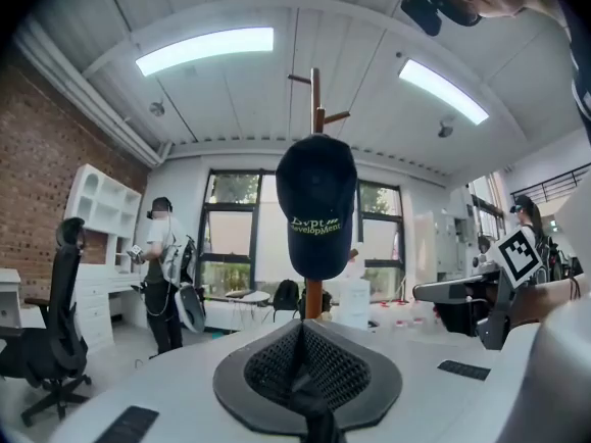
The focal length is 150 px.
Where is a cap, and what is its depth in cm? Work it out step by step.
Location: (316, 204)
Opposite edges: (281, 207), (353, 207)
Apparent span = 353 - 281 = 72 px
Real span ≈ 12.3 cm
Depth = focal length × real span / apparent span = 150 × 12.3 / 72 = 25.6 cm
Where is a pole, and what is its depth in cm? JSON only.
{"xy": [314, 298], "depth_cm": 29.5}
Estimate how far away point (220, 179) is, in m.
2.354
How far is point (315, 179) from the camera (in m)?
0.249
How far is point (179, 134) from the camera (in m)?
1.696
